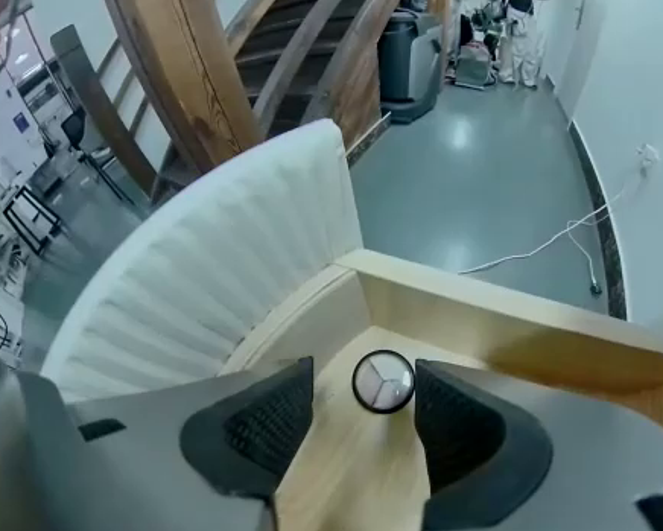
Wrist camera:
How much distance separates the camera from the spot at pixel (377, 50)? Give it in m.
1.006 meters
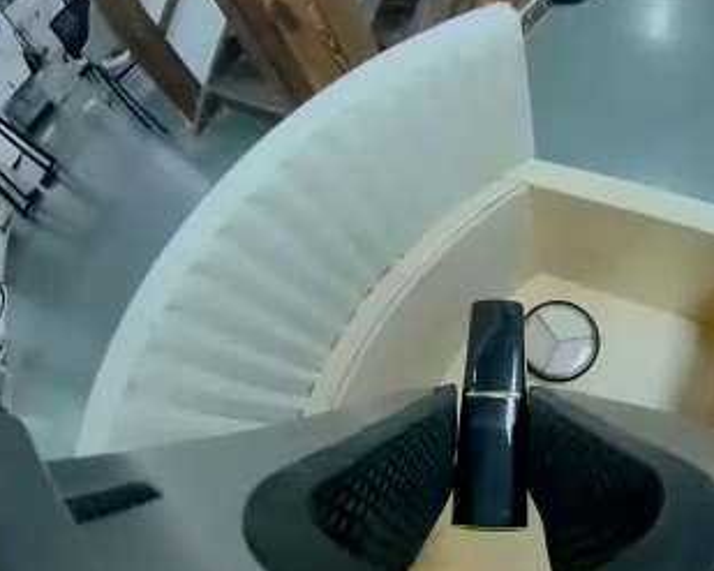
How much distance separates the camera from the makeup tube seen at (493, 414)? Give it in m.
0.107 meters
